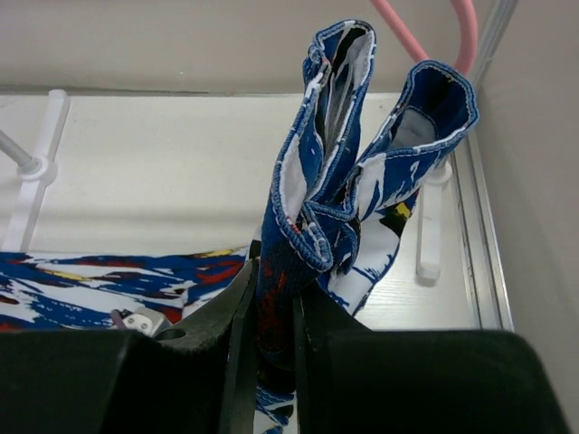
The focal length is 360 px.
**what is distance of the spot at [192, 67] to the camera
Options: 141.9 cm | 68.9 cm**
68.9 cm

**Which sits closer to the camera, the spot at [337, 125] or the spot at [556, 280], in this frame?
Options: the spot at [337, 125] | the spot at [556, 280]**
the spot at [337, 125]

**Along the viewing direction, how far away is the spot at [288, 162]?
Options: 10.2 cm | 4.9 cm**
10.2 cm

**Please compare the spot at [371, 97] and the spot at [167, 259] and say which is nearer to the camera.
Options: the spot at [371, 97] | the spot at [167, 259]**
the spot at [167, 259]

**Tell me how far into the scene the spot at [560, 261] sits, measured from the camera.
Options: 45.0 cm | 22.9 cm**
45.0 cm

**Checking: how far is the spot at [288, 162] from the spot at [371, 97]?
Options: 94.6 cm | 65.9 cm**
65.9 cm

